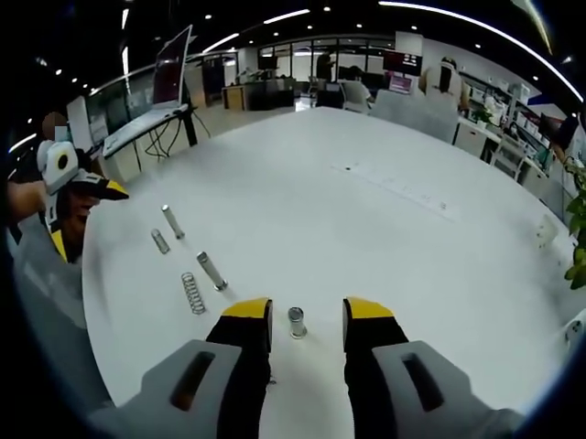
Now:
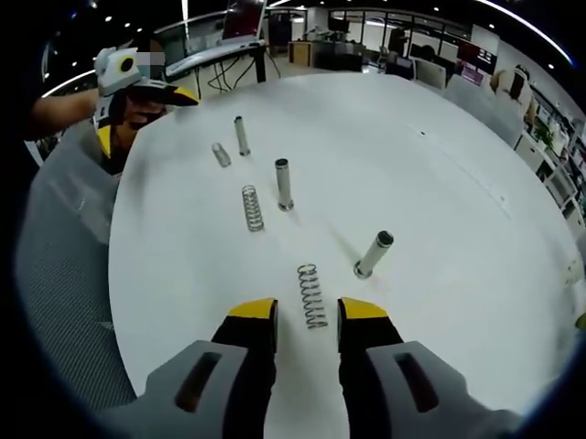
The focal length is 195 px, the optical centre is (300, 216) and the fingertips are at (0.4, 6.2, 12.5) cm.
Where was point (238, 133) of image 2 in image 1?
[169, 221]
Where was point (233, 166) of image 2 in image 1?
[172, 252]
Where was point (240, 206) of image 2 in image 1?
[182, 292]
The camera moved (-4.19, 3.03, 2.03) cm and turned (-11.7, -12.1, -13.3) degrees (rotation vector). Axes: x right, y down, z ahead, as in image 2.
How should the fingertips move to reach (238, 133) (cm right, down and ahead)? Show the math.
In image 1: (169, 221)
Lens distortion: too large to triangulate
Estimated depth ≈ 23.4 cm
Right of the camera ≈ -8.2 cm
Down from the camera ≈ -11.2 cm
Offset = (right, down, depth) - fingertips = (-8.2, -11.2, 23.4) - (0.4, 6.2, 12.5) = (-8.6, -17.4, 10.9) cm
Would closing now pinch that exact spot? no
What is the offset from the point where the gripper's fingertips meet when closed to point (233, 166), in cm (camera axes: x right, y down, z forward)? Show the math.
In image 1: (172, 252)
Lens distortion: too large to triangulate
Estimated depth ≈ 24.9 cm
Right of the camera ≈ -9.0 cm
Down from the camera ≈ -6.8 cm
Offset = (right, down, depth) - fingertips = (-9.0, -6.8, 24.9) - (0.4, 6.2, 12.5) = (-9.4, -13.0, 12.4) cm
Would closing now pinch that exact spot? no
